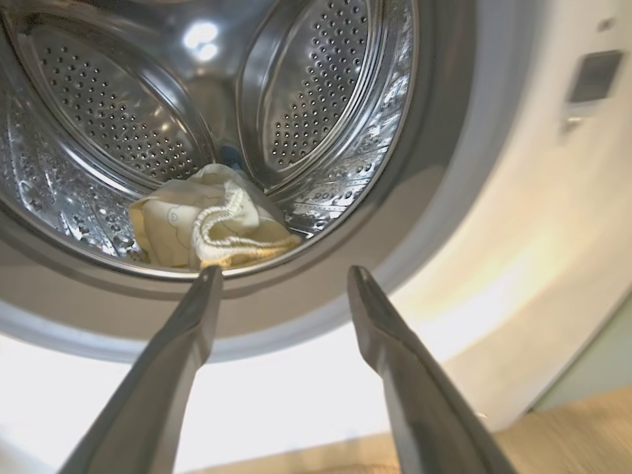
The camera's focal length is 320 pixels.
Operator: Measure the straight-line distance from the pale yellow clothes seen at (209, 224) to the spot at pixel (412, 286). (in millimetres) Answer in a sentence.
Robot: Measured point to point, the pale yellow clothes seen at (209, 224) and the spot at pixel (412, 286) are 204 millimetres apart.
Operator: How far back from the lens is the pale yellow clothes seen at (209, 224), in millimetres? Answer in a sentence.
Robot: Seen from the camera, the pale yellow clothes seen at (209, 224) lie at a depth of 319 millimetres.
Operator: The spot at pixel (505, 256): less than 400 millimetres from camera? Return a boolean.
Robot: True
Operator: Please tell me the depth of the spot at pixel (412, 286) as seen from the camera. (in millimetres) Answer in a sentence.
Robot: In camera coordinates, the spot at pixel (412, 286) has a depth of 214 millimetres.
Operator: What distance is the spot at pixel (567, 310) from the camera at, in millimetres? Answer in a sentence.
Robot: The estimated depth of the spot at pixel (567, 310) from the camera is 232 millimetres.
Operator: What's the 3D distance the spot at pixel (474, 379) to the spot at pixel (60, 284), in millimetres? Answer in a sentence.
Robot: The spot at pixel (474, 379) and the spot at pixel (60, 284) are 333 millimetres apart.
